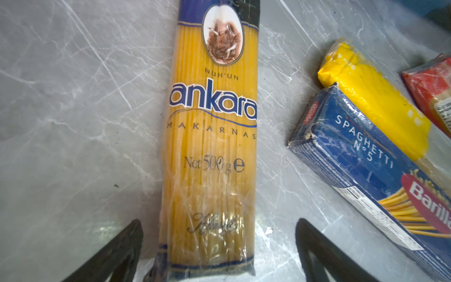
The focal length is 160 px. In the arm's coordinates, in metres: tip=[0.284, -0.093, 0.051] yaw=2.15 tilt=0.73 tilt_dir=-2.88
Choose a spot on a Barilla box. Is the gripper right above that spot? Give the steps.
Barilla box: at (337, 141)
Spot straight below the gripper: (214, 225)
Error right in the image ~ 0.109 m
Error up in the image ~ 0.057 m
Image right, in the arm's axes = (cos(yaw), sin(yaw)) = (cos(2.15), sin(2.15)) = (-0.547, 0.837)
Image up, in the arm's axes = (-sin(yaw), cos(yaw)) = (-0.837, -0.547)
Move = error right * image right + error up * image up = 0.109 * (-0.547, 0.837) + 0.057 * (-0.837, -0.547) = (-0.107, 0.060) m
Target = tip + move = (0.284, -0.093) + (-0.107, 0.060) = (0.177, -0.033) m
Length of the move = sqrt((-0.107)**2 + 0.060**2) = 0.123 m
Lined up (within 0.02 m)? 0.123 >= 0.02, so no
